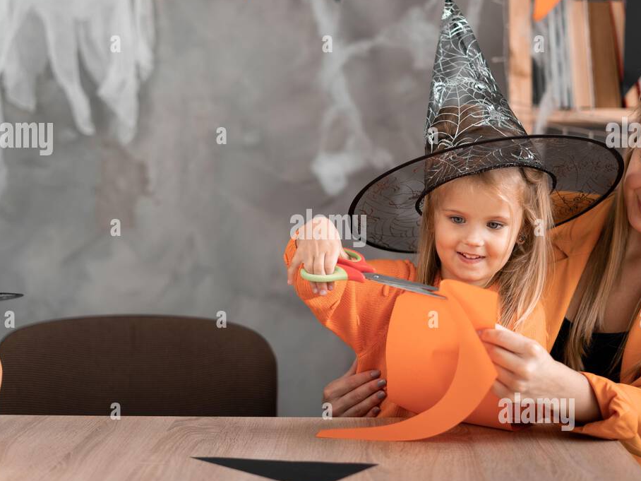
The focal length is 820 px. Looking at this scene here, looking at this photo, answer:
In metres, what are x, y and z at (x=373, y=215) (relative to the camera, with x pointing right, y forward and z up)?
(0.09, 1.37, 0.04)

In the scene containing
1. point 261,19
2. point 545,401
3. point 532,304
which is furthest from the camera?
point 261,19

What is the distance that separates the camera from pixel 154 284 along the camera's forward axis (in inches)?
97.5

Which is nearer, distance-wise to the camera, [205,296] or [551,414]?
[551,414]

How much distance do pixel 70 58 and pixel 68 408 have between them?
1.17 meters

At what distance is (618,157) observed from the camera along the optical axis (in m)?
1.18

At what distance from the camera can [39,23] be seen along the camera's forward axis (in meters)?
2.41

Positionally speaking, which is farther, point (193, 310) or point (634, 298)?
point (193, 310)

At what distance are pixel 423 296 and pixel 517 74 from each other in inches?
50.0

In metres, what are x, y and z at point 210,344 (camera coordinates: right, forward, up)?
(-0.23, 1.72, -0.22)

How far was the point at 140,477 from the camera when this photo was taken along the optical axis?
913mm

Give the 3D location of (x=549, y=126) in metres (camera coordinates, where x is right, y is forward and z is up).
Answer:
(0.65, 2.31, 0.32)

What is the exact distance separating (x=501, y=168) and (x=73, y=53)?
1626 mm

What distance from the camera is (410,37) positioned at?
94.3 inches

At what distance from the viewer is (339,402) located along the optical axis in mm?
1381

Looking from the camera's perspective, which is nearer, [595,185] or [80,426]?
[80,426]

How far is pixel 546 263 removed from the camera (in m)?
1.34

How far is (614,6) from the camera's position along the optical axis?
221cm

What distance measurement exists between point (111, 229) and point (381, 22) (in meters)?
1.01

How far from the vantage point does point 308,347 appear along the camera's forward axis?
2493mm

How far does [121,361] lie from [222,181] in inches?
33.3

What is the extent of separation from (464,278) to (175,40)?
58.1 inches

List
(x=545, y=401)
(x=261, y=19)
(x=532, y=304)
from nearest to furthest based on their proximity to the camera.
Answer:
(x=545, y=401), (x=532, y=304), (x=261, y=19)
